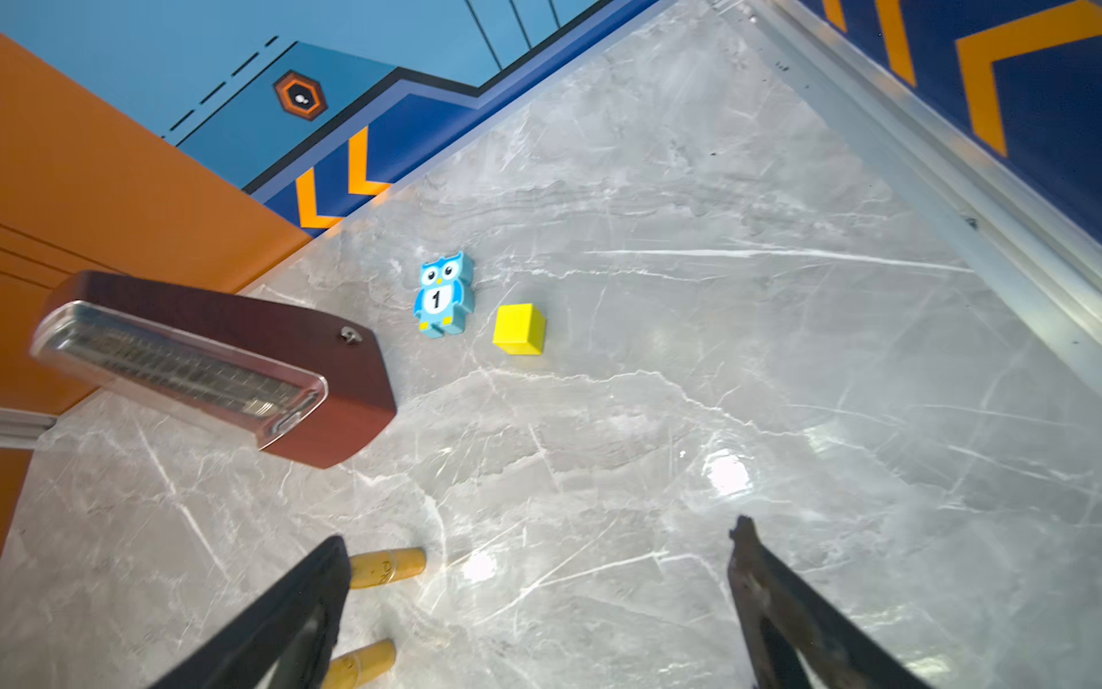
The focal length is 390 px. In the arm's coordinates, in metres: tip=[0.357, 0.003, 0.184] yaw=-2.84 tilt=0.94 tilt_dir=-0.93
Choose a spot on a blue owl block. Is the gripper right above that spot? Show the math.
Blue owl block: at (445, 297)
Going straight down, the gripper lands at: (651, 532)
Gap right in the picture: about -0.158 m
Gap up in the picture: about 0.173 m
Picture right, in the arm's axes = (cos(yaw), sin(yaw)) = (cos(-2.84), sin(-2.84)) = (-0.955, -0.297)
Picture up, in the arm's axes = (-sin(yaw), cos(yaw)) = (0.297, -0.955)
Move = gap right * picture right + gap up * picture up = -0.158 * (-0.955, -0.297) + 0.173 * (0.297, -0.955) = (0.202, -0.118) m
Goal = tip + move = (0.357, 0.003) + (0.202, -0.118) = (0.559, -0.115) m
Distance to move = sqrt(0.202^2 + (-0.118)^2) = 0.234 m
Lined up (within 0.02 m)? 0.234 >= 0.02, so no
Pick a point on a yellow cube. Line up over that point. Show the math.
Yellow cube: at (522, 324)
Going straight down, the gripper lands at: (651, 532)
Gap right in the picture: about -0.077 m
Gap up in the picture: about 0.131 m
Picture right, in the arm's axes = (cos(yaw), sin(yaw)) = (cos(-2.84), sin(-2.84)) = (-0.955, -0.297)
Picture up, in the arm's axes = (-sin(yaw), cos(yaw)) = (0.297, -0.955)
Move = gap right * picture right + gap up * picture up = -0.077 * (-0.955, -0.297) + 0.131 * (0.297, -0.955) = (0.112, -0.102) m
Goal = tip + move = (0.357, 0.003) + (0.112, -0.102) = (0.469, -0.099) m
Distance to move = sqrt(0.112^2 + (-0.102)^2) = 0.151 m
Lined up before moving (within 0.02 m)? 0.151 >= 0.02, so no
